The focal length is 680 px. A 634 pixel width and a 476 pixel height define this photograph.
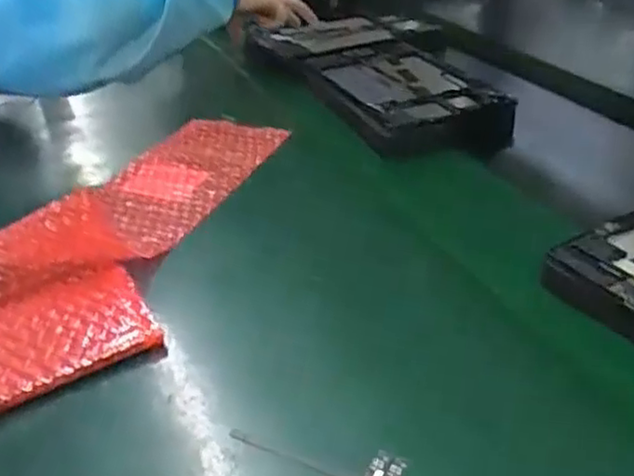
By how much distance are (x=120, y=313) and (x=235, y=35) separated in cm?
53.3

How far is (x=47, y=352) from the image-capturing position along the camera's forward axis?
1.427 ft

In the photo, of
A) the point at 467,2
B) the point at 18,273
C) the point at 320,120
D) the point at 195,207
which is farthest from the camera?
the point at 467,2

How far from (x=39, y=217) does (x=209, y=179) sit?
17.8 cm

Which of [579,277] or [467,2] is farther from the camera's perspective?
[467,2]

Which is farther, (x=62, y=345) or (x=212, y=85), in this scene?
(x=212, y=85)

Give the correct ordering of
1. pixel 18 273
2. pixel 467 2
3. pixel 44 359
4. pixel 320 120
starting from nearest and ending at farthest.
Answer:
pixel 44 359 < pixel 18 273 < pixel 320 120 < pixel 467 2

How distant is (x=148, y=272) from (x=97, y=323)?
6.6 cm

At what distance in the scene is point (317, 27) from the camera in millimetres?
925

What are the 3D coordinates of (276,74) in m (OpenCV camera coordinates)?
(-0.050, -0.202, 0.845)

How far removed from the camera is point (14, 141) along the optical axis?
0.845m

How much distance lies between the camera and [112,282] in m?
0.488

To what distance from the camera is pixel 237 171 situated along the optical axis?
2.083ft

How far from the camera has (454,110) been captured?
0.701m

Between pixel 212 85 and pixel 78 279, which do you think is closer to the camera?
pixel 78 279

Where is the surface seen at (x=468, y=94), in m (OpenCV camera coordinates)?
(0.161, -0.152, 0.712)

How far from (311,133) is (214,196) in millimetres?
167

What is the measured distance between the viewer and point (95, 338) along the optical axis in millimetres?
445

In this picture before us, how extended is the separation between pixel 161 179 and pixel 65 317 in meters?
0.204

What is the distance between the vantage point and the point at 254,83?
2.772 ft

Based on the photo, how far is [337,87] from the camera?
774 millimetres

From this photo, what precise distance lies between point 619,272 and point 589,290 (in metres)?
0.025

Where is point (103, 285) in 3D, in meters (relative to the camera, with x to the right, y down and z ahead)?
(-0.149, 0.033, 0.488)
